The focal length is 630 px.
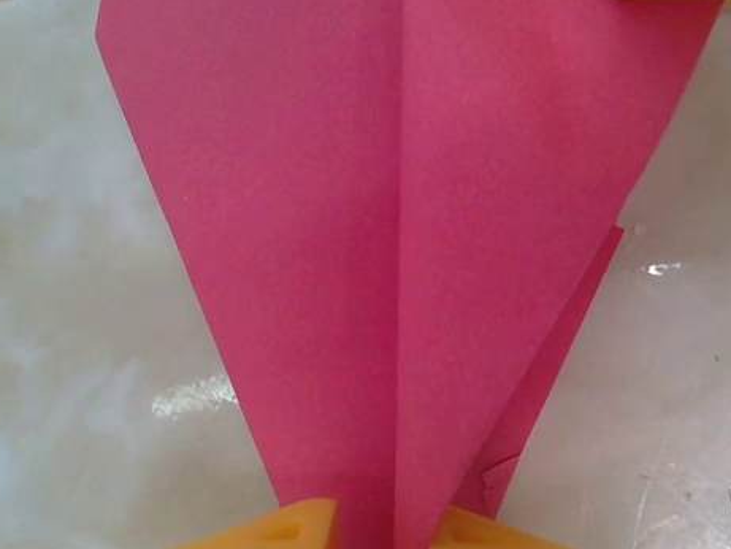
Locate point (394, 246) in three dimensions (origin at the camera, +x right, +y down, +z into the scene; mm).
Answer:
(5, -4, 100)

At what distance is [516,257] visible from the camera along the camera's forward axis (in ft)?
0.283

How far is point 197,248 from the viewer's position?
110 mm

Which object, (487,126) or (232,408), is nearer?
(487,126)

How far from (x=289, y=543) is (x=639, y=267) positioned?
6.6 cm

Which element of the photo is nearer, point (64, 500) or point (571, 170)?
point (571, 170)

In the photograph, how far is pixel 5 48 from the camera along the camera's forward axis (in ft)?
0.392

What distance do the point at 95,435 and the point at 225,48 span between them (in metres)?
0.074

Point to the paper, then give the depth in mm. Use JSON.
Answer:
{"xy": [397, 203], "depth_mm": 100}

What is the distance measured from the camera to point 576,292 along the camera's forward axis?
97 millimetres

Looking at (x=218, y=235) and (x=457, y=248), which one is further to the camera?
(x=218, y=235)

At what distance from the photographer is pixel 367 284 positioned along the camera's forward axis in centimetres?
10.1

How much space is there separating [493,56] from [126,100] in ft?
0.218

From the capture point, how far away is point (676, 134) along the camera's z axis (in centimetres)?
9.6

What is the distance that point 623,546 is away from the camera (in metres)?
0.095

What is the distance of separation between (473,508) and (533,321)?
0.111ft

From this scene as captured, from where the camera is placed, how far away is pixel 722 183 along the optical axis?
9.4 centimetres

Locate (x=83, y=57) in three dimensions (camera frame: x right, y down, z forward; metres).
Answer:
(-0.052, -0.040, 0.116)
